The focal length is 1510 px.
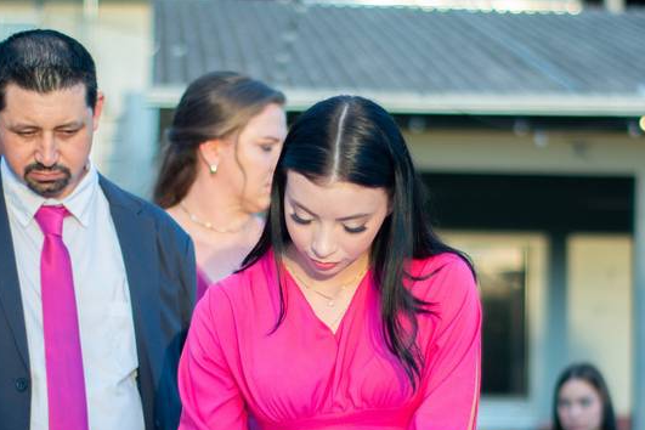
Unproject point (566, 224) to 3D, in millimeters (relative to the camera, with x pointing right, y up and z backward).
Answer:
(2531, -94, -15566)

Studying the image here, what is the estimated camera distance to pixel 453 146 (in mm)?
12752

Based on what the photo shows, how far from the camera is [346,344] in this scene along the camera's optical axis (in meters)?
2.87

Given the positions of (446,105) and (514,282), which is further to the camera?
(514,282)

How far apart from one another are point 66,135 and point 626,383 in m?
13.1

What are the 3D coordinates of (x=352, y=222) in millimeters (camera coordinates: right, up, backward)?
(56, -15, -2798)

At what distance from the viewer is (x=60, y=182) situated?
134 inches

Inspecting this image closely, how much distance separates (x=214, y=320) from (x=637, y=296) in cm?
967

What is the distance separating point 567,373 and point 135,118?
7.52 meters

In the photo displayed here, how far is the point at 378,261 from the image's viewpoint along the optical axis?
294 cm

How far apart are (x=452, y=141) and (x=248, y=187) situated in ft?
28.7

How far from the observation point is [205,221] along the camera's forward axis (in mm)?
4198

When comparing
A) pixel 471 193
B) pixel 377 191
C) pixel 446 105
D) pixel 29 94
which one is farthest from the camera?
pixel 471 193

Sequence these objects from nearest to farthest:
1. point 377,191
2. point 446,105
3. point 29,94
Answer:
point 377,191
point 29,94
point 446,105

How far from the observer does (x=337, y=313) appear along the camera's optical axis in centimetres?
292

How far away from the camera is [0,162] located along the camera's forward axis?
353cm

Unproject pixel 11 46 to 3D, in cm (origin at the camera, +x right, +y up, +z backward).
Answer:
(-69, 37, -338)

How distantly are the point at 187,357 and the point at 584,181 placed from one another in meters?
12.7

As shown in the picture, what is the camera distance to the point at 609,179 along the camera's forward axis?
49.8 ft

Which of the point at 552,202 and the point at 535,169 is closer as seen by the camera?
the point at 535,169

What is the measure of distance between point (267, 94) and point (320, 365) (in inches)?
58.3

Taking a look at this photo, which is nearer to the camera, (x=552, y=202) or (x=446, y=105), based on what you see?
(x=446, y=105)

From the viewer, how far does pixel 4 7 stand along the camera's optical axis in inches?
695
